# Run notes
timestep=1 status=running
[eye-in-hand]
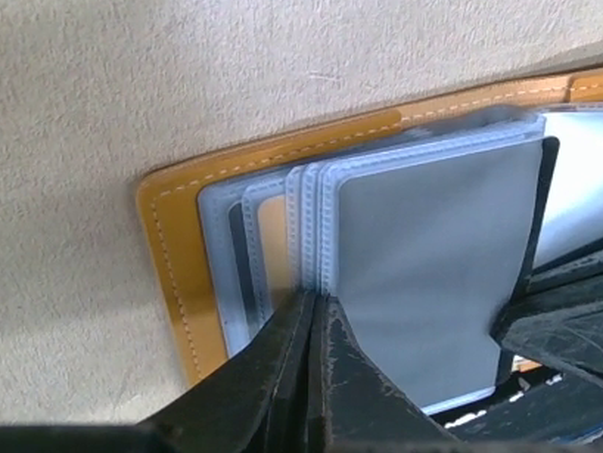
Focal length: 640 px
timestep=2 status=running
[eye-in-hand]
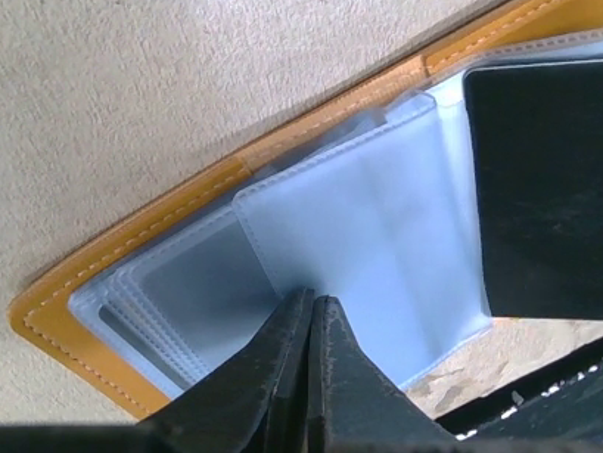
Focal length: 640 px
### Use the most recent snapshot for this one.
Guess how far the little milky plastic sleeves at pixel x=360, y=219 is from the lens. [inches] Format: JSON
{"answer_in": 5.7}

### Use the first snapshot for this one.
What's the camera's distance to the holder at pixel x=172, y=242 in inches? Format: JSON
{"answer_in": 5.3}

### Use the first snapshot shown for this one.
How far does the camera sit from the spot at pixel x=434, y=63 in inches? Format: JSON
{"answer_in": 5.2}

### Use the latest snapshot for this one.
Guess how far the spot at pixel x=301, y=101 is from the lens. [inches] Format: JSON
{"answer_in": 5.2}

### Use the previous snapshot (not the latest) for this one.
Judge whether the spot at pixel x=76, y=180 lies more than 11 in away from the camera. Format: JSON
{"answer": false}

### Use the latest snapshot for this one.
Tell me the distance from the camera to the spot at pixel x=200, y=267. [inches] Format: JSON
{"answer_in": 5.6}

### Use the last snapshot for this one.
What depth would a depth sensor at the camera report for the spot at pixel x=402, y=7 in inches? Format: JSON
{"answer_in": 4.9}

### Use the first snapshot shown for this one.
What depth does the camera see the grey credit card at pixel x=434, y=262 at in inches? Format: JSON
{"answer_in": 6.0}

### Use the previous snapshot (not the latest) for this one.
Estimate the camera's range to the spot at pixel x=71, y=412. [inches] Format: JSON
{"answer_in": 6.4}

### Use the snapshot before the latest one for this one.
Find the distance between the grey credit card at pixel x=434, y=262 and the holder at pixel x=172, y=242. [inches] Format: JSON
{"answer_in": 2.5}

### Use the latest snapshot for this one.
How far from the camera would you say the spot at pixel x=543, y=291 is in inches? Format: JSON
{"answer_in": 6.7}

